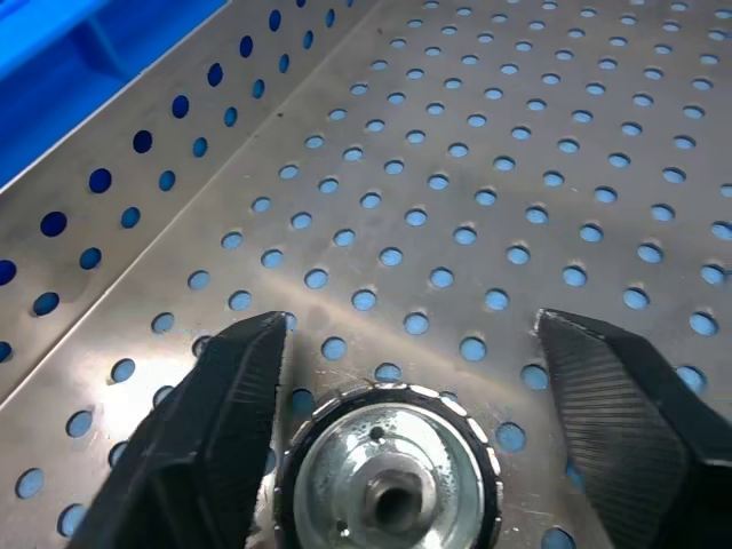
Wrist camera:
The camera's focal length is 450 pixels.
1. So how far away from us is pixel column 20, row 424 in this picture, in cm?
11.0 cm
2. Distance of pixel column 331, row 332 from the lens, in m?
0.118 m
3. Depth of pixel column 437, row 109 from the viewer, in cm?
15.9 cm
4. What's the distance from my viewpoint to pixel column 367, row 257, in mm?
128 mm
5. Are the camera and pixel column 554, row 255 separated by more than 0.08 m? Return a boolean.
true
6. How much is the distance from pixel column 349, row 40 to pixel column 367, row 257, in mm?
106 mm
